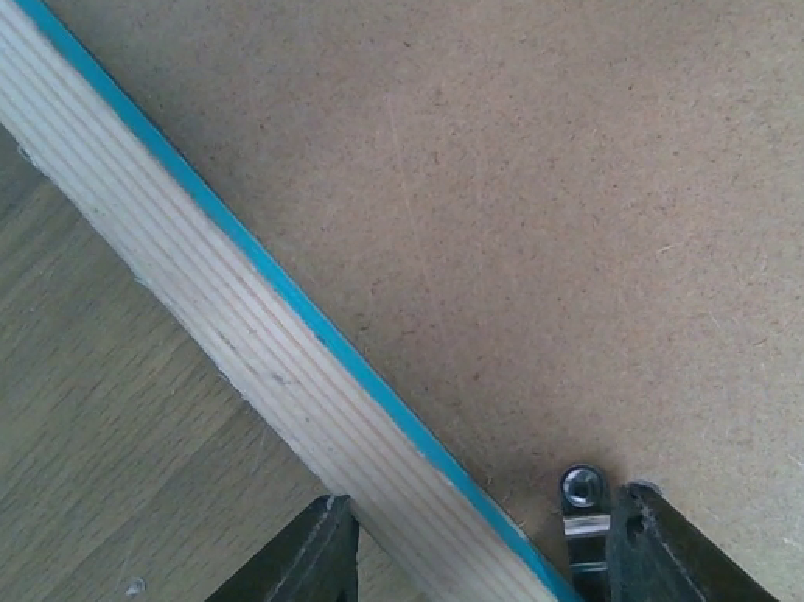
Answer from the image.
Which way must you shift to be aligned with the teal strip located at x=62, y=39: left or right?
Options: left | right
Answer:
left
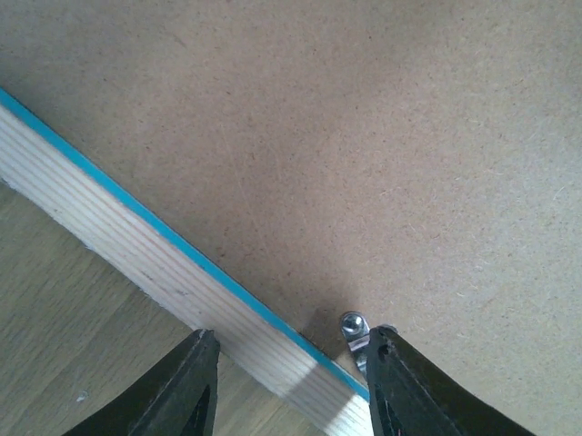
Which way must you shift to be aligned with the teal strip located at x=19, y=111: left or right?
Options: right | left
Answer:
left
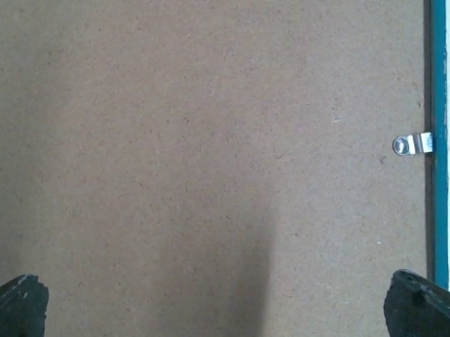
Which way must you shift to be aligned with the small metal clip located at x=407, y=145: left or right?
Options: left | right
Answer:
right
